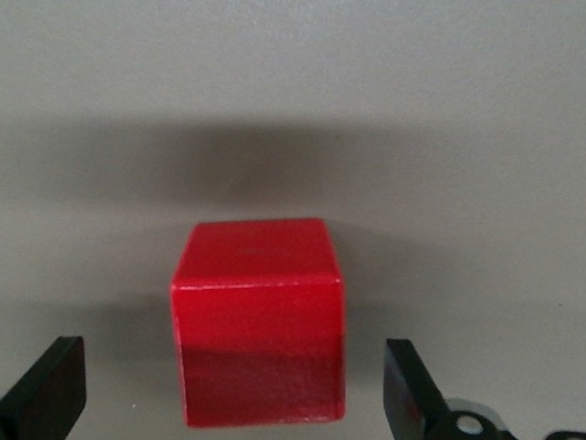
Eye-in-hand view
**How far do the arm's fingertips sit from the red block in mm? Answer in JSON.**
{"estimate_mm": 40}

